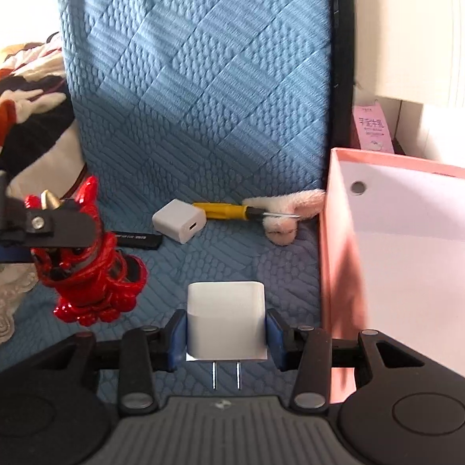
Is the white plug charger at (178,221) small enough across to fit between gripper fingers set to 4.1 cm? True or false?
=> False.
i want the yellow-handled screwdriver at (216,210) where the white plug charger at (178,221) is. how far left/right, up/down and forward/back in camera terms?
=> Left by 4.8 cm, down by 1.6 cm, back by 1.6 cm.
